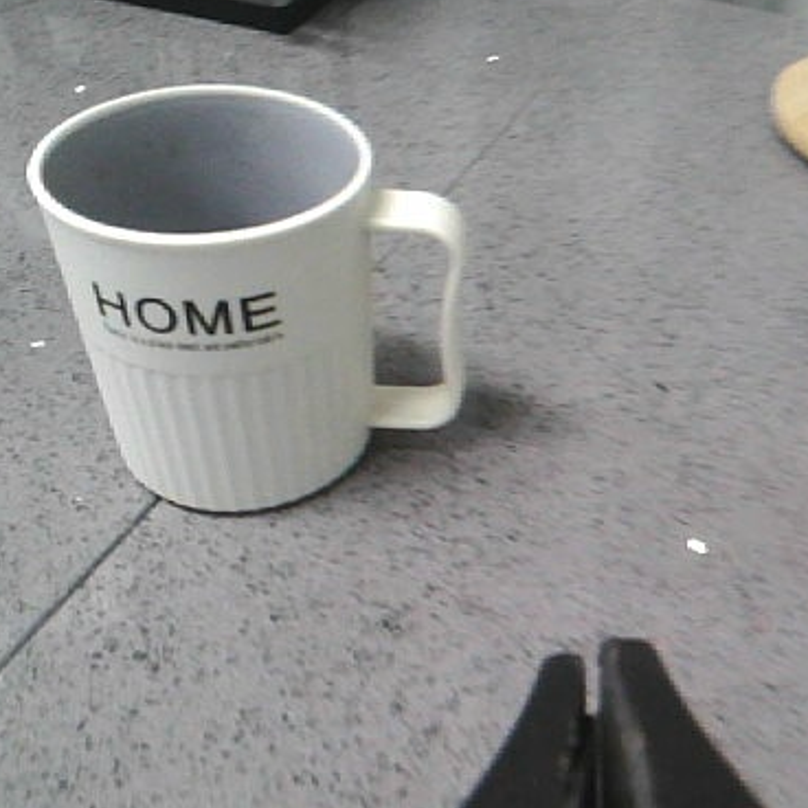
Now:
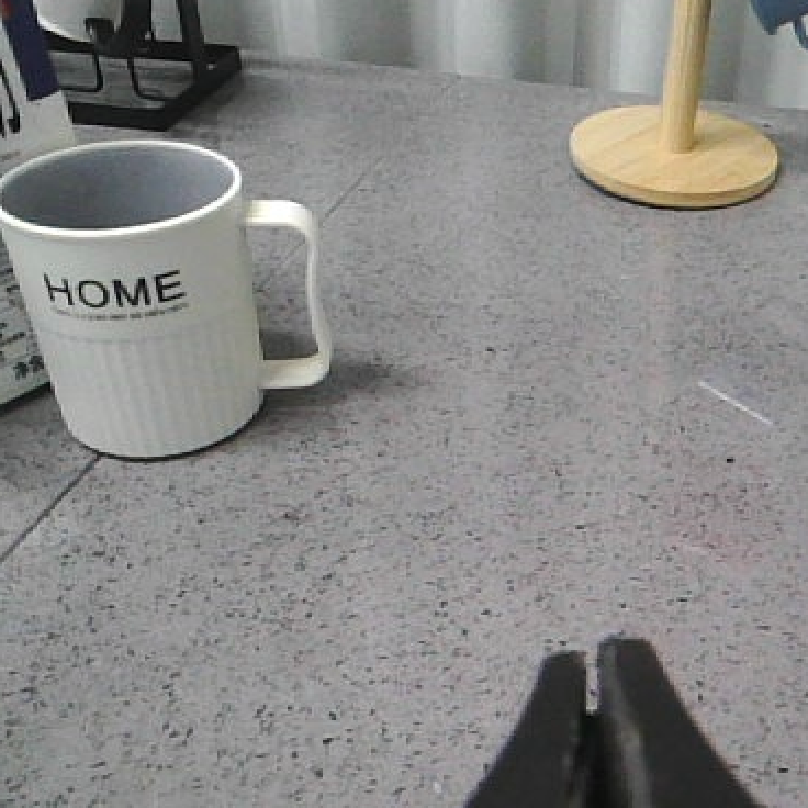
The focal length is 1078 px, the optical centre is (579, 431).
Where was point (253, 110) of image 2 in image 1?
[392, 16]
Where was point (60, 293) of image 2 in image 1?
[113, 308]
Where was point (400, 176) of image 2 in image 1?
[560, 121]
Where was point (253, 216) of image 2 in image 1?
[381, 216]
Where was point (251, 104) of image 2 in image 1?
[390, 6]
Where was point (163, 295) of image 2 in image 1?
[251, 323]
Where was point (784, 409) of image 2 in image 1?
out of view
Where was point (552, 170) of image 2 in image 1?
[746, 127]
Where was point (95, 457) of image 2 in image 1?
[151, 502]
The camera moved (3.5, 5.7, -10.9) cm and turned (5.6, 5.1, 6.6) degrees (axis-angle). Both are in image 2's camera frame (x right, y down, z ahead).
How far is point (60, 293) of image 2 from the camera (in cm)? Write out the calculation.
Same point in image 1: (113, 308)
Lens distortion: small
Corrected for the turn = (113, 308) rotated by (-5.6, -5.1, -6.6) degrees = (-9, 473)
Parallax in y = 473 - 293 = 180 px
Pixels from centre = 473 - 431 = 42 px
Depth = (focal length * move down - pixels from centre * move ahead) / parallax = (1078 * 5.7 - 42 * (-10.9)) / 180 = (6144.6 - (-457.8)) / 180 = 6602.4 / 180 = 36.7 cm
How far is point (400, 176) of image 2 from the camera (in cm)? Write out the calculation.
Same point in image 1: (560, 121)
Lens distortion: small
Corrected for the turn = (560, 121) rotated by (-5.6, -5.1, -6.6) degrees = (436, 240)
Parallax in y = 240 - 176 = 64 px
Pixels from centre = 240 - 431 = -191 px
Depth = (focal length * move down - pixels from centre * move ahead) / parallax = (1078 * 5.7 - (-191) * (-10.9)) / 64 = (6144.6 - 2081.9) / 64 = 4062.7 / 64 = 63.5 cm
